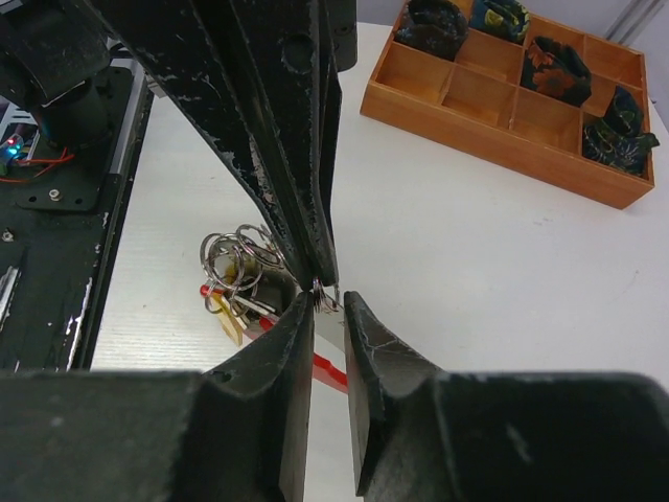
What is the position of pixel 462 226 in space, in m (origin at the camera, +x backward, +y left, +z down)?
(-0.449, -0.141, -0.029)

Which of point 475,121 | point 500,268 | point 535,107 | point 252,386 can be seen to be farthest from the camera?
point 535,107

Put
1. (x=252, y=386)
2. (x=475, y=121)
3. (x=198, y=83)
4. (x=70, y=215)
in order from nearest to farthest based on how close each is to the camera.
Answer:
(x=252, y=386) < (x=198, y=83) < (x=70, y=215) < (x=475, y=121)

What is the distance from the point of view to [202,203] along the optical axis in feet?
1.362

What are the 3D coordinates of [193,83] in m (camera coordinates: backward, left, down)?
(-0.098, 0.034, -0.041)

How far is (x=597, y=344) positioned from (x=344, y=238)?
275mm

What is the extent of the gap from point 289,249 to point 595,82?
0.584m

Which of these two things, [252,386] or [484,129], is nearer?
[252,386]

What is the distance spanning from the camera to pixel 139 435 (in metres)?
0.031

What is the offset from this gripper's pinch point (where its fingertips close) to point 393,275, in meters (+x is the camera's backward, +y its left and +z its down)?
(-0.258, -0.061, 0.006)

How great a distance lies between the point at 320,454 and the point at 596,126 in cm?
47.1

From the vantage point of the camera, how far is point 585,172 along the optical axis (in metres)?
0.465

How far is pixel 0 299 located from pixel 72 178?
0.419 feet

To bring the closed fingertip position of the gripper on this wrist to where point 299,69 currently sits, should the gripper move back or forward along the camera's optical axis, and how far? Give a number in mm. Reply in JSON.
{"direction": "back", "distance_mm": 49}

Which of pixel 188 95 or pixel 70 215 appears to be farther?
pixel 70 215

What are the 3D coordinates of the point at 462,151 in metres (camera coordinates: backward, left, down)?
(-0.499, -0.157, -0.124)

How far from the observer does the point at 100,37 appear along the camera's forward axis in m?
0.342

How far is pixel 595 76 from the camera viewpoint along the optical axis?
53.5 cm

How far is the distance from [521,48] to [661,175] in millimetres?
250

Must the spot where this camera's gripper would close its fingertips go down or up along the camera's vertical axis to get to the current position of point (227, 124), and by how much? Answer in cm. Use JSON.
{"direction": "up", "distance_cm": 5.0}

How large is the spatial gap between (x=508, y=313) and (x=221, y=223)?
302 mm

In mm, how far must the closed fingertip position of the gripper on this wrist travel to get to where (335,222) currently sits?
282

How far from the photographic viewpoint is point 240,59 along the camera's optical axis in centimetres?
9.8

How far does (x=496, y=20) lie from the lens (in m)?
0.525

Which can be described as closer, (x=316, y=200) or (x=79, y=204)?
(x=316, y=200)

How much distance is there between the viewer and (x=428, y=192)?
46.4 cm

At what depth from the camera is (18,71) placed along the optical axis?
0.309 metres
